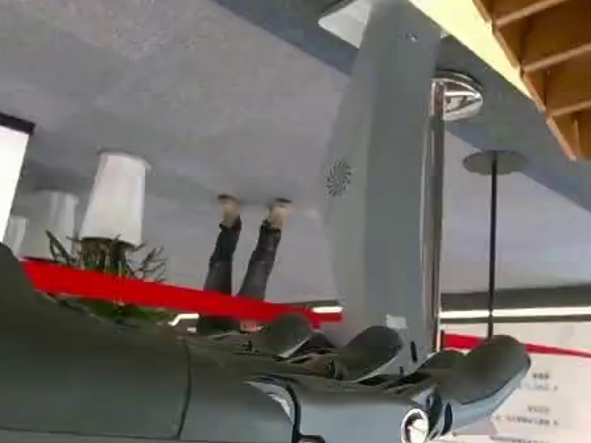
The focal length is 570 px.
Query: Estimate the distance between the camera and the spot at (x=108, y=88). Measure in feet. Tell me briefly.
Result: About 7.2 feet.
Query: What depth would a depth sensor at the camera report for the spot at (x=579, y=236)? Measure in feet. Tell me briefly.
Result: That's 10.7 feet.
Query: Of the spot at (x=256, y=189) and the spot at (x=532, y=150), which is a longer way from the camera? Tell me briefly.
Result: Looks like the spot at (x=256, y=189).
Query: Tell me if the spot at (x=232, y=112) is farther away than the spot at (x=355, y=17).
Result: Yes.
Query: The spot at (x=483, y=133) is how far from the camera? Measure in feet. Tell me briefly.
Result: I'd estimate 7.1 feet.
